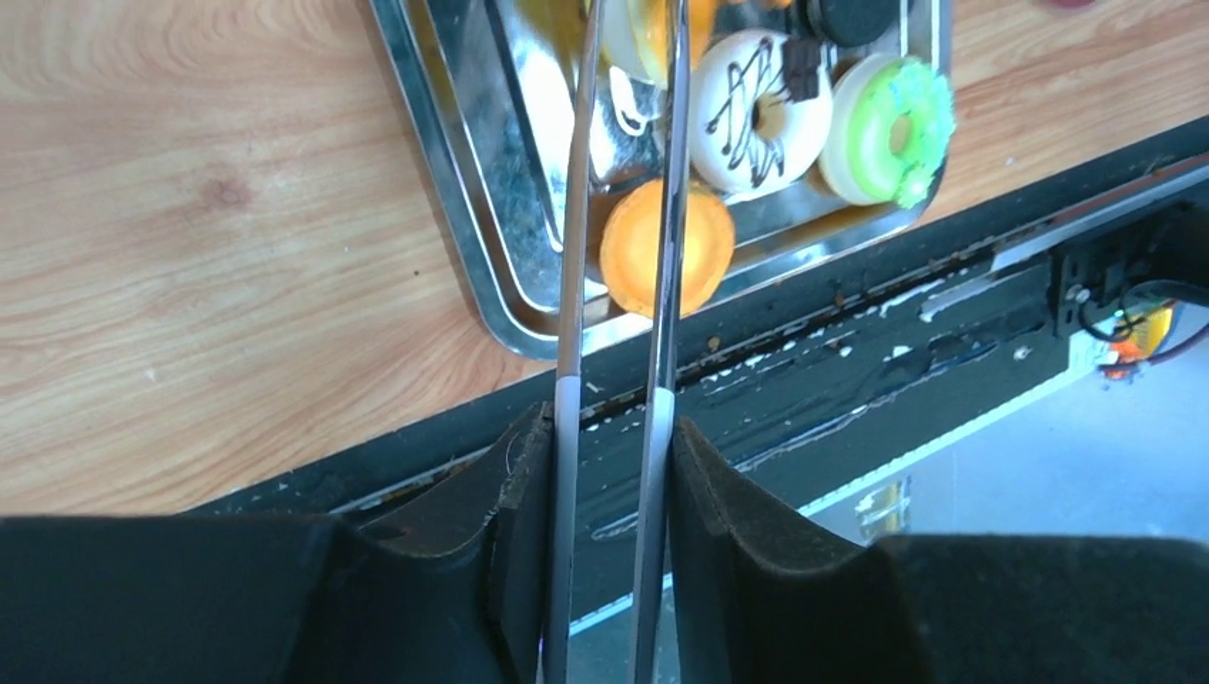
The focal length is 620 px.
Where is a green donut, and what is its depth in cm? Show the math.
Location: (908, 93)
Edge pixels: (875, 195), (924, 65)
Apparent size = sqrt((924 - 875)^2 + (195 - 65)^2) = 139 px
True size: about 6.0 cm
Distance from the camera = focal length * true size / apparent size = 620 * 6.0 / 139 = 26.8 cm
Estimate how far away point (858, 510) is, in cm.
41.8
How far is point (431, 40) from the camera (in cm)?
22.7
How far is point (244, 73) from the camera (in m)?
0.21
